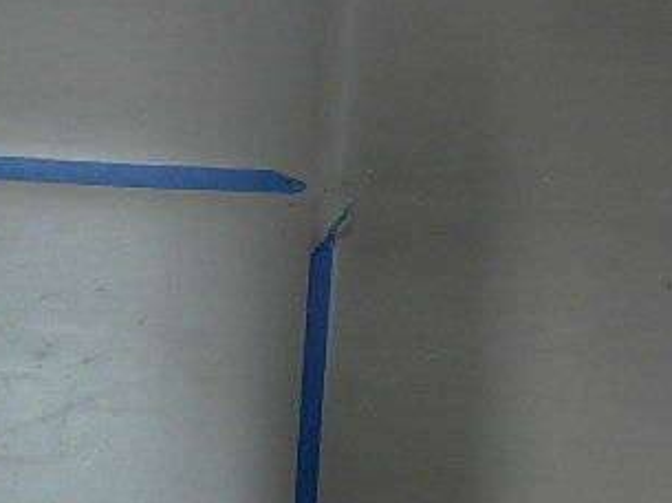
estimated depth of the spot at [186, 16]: 43 cm
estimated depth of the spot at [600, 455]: 47 cm
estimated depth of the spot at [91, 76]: 43 cm
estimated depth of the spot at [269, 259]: 44 cm
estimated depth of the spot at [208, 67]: 43 cm
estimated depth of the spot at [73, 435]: 44 cm
